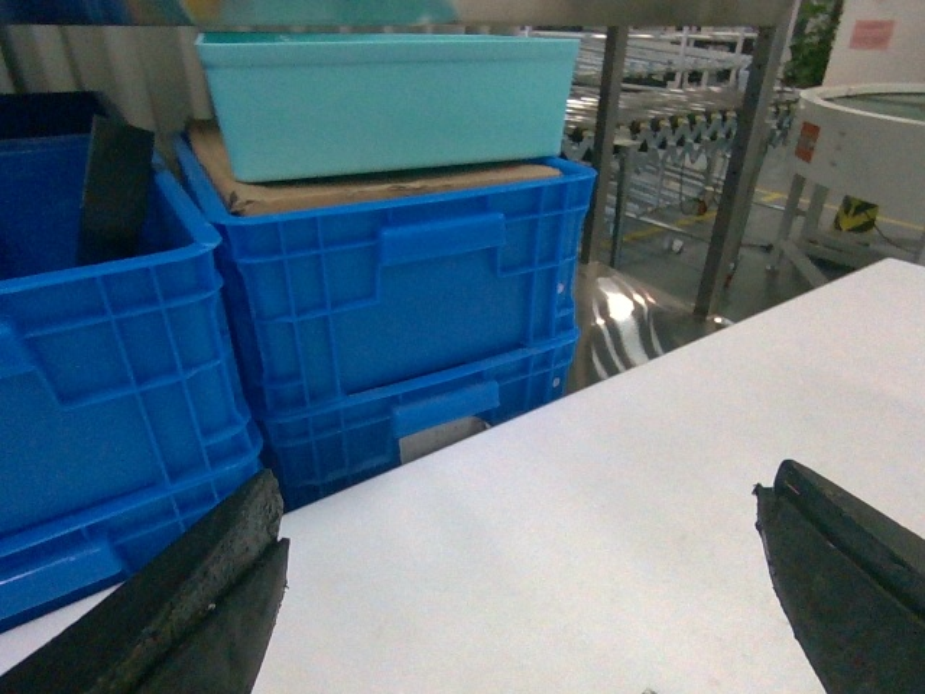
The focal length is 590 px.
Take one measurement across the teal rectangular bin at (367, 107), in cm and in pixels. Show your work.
Actual span ≈ 29.4 cm
Edge pixels: (216, 107), (564, 107)
Span in pixels = 564 − 216 = 348 px
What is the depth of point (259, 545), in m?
0.09
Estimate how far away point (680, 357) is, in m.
0.64
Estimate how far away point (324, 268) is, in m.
0.41
